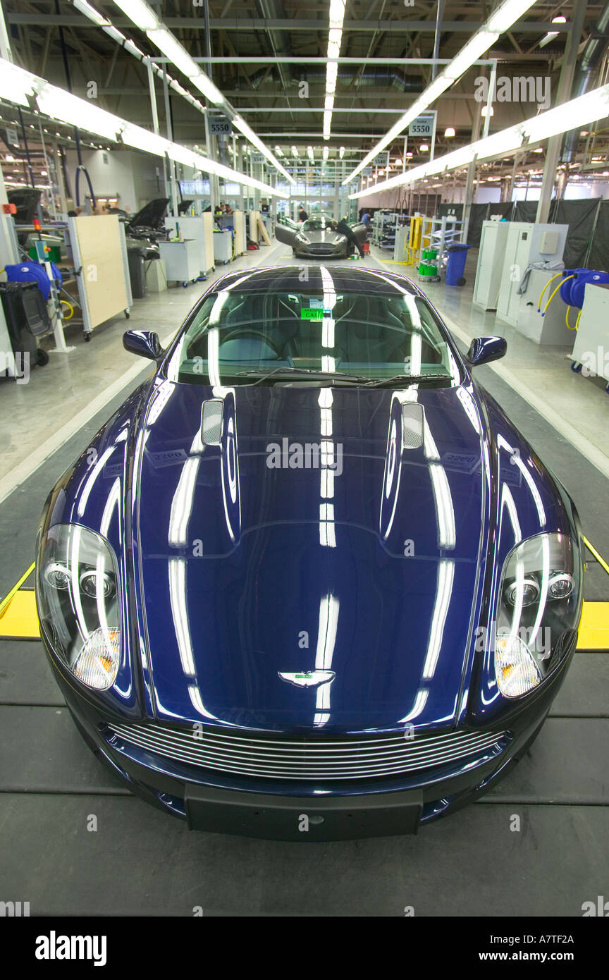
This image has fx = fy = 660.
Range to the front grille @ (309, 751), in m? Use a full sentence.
The z-distance from the camera to the front grille @ (309, 751) is 1.996 m.
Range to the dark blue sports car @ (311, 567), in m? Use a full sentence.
The z-distance from the camera to the dark blue sports car @ (311, 567) is 2.318 m.
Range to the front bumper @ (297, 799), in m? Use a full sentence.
The z-distance from the camera to the front bumper @ (297, 799) is 1.978 m.
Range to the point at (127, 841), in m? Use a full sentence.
The z-distance from the camera to the point at (127, 841) is 2.412 m.
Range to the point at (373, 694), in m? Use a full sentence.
The z-distance from the camera to the point at (373, 694) is 2.047 m.
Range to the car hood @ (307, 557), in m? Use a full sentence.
The z-distance from the camera to the car hood @ (307, 557) is 2.352 m.
